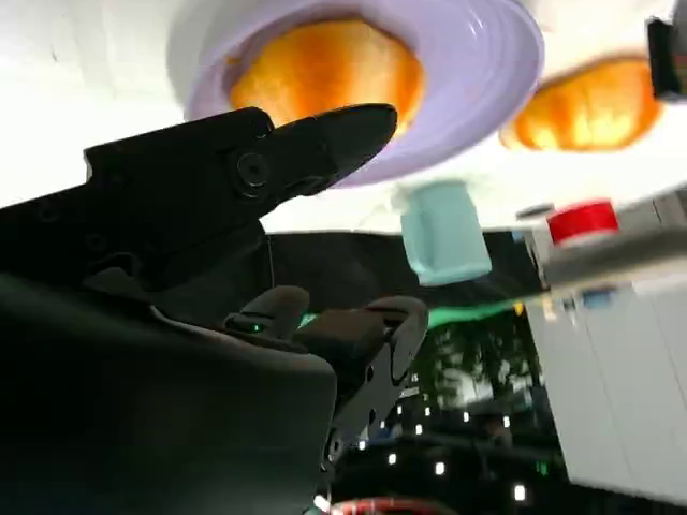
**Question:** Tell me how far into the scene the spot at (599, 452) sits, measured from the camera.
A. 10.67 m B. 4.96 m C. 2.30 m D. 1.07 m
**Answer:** C.

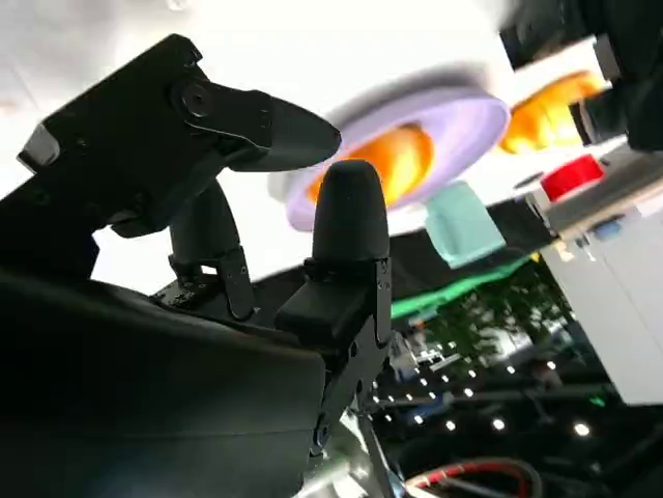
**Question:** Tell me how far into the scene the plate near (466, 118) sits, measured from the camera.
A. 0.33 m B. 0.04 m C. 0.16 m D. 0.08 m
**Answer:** A.

